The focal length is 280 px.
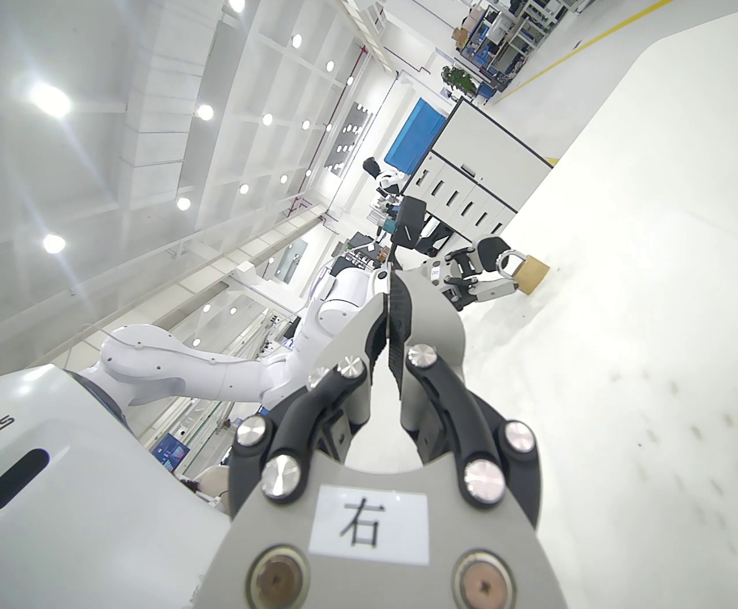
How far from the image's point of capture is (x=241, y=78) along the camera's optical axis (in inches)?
121.53

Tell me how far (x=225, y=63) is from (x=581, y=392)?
12.879 feet

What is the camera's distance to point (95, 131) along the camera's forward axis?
2108 mm

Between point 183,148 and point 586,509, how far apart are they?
3.84m

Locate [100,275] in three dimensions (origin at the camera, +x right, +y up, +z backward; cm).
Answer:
(-289.4, 6.0, -280.2)

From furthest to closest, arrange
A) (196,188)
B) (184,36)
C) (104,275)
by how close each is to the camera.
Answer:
(196,188)
(104,275)
(184,36)

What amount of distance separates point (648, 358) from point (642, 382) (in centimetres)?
1.8

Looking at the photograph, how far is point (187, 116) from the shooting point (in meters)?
2.74

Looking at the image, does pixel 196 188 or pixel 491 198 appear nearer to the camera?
pixel 491 198

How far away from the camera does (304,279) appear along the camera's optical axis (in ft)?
17.67

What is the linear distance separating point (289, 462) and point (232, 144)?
168.79 inches

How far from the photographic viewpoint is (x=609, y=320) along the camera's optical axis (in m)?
0.22

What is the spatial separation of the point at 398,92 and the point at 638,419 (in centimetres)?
619.6

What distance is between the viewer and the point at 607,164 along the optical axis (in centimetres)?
32.5

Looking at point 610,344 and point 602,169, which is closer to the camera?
point 610,344

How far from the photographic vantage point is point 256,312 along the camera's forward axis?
5.28 m

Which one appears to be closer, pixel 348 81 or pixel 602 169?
pixel 602 169

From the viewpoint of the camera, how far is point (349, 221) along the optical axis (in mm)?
5293

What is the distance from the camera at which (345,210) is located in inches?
208.50

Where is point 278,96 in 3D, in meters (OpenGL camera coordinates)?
(-1.254, 2.595, -3.785)

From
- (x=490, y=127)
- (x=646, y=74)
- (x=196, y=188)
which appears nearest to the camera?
(x=646, y=74)

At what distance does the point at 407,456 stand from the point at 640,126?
0.53 m

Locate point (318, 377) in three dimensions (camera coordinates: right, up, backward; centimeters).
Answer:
(-1.5, -2.8, -8.1)
